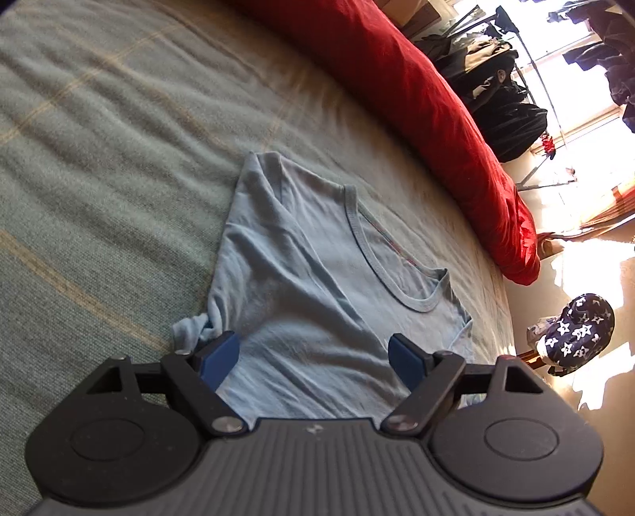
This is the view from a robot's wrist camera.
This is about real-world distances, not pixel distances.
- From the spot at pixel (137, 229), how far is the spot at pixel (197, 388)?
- 10.4 cm.
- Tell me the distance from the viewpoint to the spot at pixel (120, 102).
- 14.9 cm.
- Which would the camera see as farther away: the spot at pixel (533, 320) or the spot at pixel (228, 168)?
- The spot at pixel (533, 320).
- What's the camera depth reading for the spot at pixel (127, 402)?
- 6.1 cm.
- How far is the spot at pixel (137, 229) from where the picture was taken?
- 13.7 cm.
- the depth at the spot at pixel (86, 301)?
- 10.5 cm.
